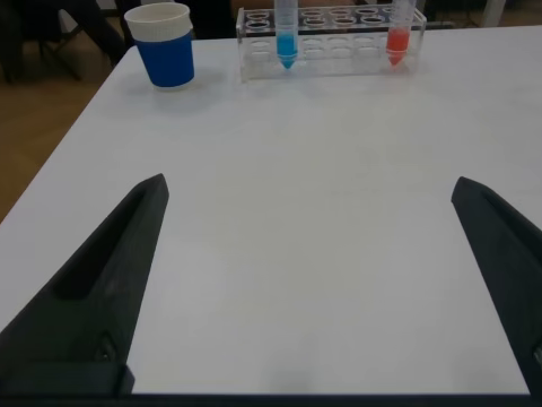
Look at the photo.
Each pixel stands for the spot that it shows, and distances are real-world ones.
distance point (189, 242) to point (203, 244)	1.2cm
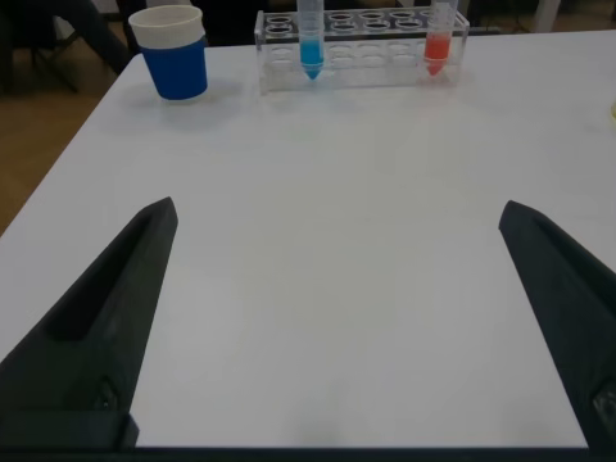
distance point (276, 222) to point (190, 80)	23.7cm
